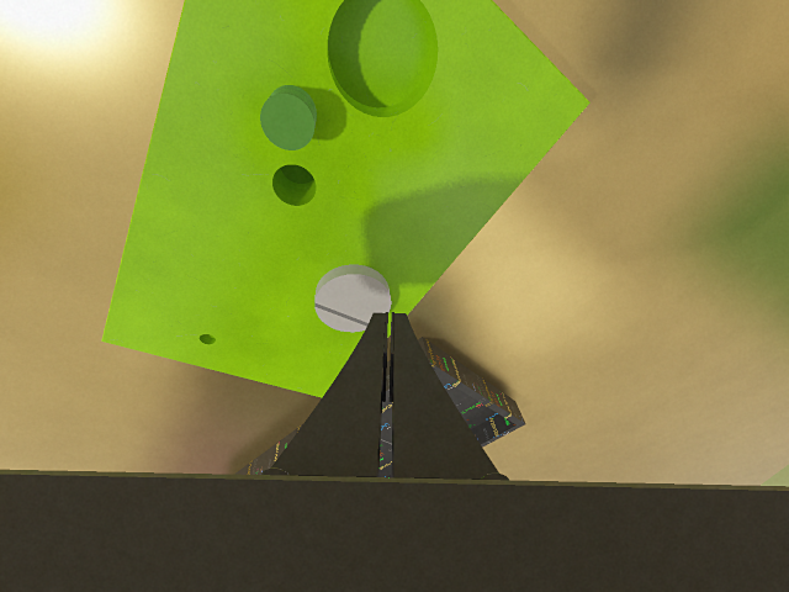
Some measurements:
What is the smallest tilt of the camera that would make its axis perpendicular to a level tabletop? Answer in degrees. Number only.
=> 40
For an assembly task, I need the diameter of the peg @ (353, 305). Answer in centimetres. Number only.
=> 4
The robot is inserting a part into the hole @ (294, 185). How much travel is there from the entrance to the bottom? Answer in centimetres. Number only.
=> 2
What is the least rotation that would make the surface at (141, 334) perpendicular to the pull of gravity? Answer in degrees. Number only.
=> 0
